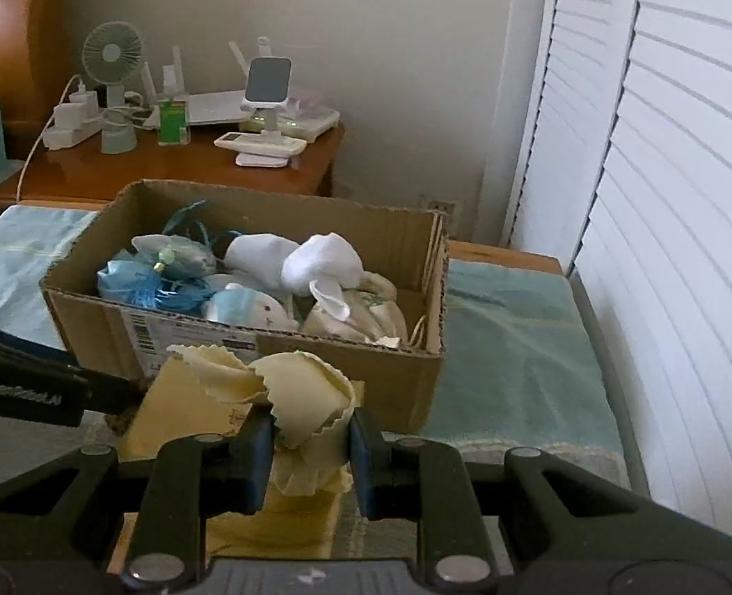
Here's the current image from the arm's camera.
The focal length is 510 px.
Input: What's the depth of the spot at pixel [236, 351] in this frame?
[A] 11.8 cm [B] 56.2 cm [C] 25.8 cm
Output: C
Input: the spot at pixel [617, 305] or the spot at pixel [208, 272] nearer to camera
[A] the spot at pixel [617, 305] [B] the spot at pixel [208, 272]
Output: B
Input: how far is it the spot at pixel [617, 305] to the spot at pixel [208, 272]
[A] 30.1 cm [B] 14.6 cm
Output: A
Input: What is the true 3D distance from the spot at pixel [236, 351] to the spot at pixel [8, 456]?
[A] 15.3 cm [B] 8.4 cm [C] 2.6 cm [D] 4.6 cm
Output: A
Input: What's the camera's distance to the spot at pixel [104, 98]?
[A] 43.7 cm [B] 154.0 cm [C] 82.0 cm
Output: C
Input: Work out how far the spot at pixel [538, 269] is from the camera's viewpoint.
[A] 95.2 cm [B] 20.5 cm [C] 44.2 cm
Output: C
